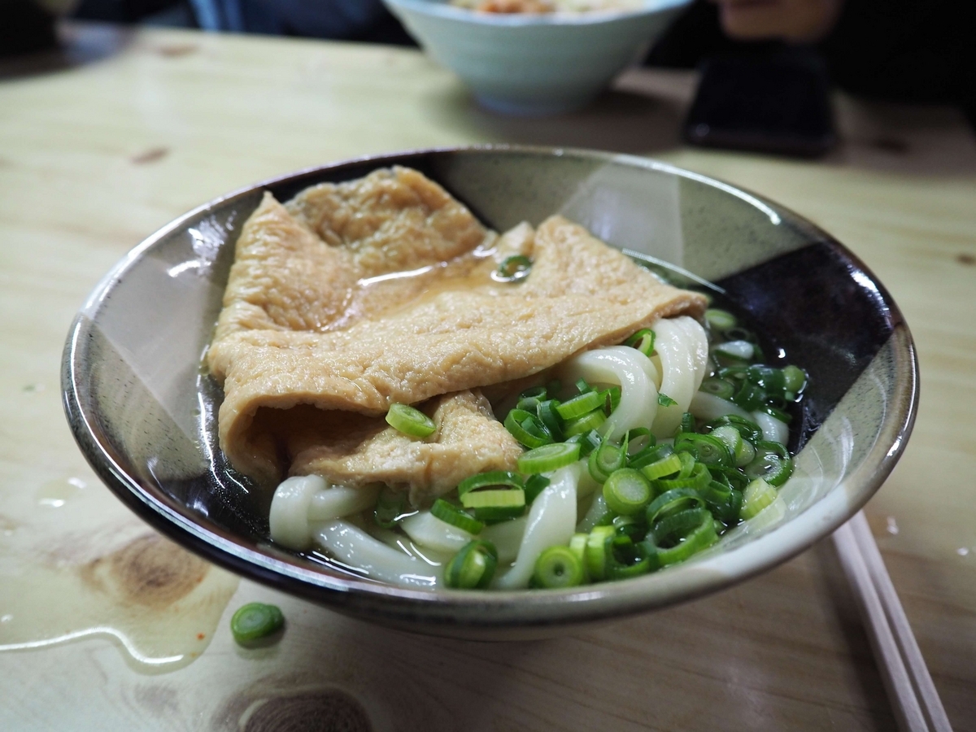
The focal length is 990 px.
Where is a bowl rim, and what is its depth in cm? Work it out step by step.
Location: (494, 601)
Opposite edges: (84, 455), (887, 472)
Size in the image = √((887 − 84)² + (472 − 455)²) = 803 px
True size ≈ 16.7 cm
Depth = focal length × true size / size in the image = 990 × 16.7 / 803 = 20.6 cm
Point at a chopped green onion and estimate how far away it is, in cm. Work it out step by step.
Location: (680, 536)
Opposite edges: (647, 551), (713, 519)
Size in the image = √((713 − 647)² + (551 − 519)²) = 73 px
True size ≈ 1.8 cm
Depth = focal length × true size / size in the image = 990 × 1.8 / 73 = 24.4 cm
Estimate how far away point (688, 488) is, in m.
0.252
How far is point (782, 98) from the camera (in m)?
0.549
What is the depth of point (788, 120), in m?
0.528
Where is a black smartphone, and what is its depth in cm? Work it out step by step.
Location: (762, 106)
Opposite edges: (692, 106), (830, 109)
Size in the image = √((830 − 692)² + (109 − 106)²) = 138 px
True size ≈ 7.6 cm
Depth = focal length × true size / size in the image = 990 × 7.6 / 138 = 54.5 cm
